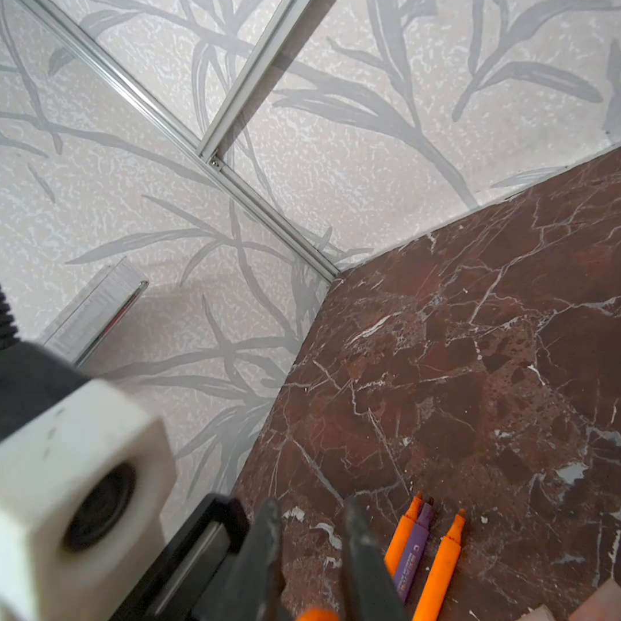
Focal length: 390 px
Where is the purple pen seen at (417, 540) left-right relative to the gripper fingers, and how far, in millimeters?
right by 103 millimeters
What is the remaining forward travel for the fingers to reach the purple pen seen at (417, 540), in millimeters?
about 154 millimeters
